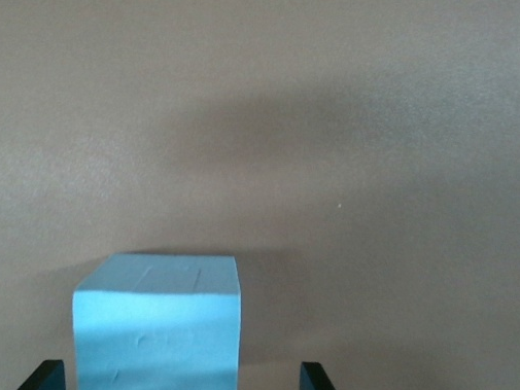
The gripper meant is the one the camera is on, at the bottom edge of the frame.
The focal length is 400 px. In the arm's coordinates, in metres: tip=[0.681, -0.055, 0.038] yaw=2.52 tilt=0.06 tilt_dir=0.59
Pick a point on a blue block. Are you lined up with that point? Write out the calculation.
Blue block: pixel (157, 342)
Spot straight below the gripper: (182, 384)
Error right in the picture ≈ -0.007 m
Error up in the picture ≈ 0.027 m
Picture right, in the arm's axes = (cos(yaw), sin(yaw)) = (cos(2.52), sin(2.52)) = (-0.813, 0.582)
Picture up, in the arm's axes = (-sin(yaw), cos(yaw)) = (-0.582, -0.813)
Move = error right × picture right + error up × picture up = -0.007 × (-0.813, 0.582) + 0.027 × (-0.582, -0.813) = (-0.010, -0.026) m
Target = tip + move = (0.681, -0.055) + (-0.010, -0.026) = (0.671, -0.081) m
Distance to move = √((-0.010)² + (-0.026)²) = 0.028 m
Lined up (within 0.02 m)? 0.028 ≥ 0.02, so no
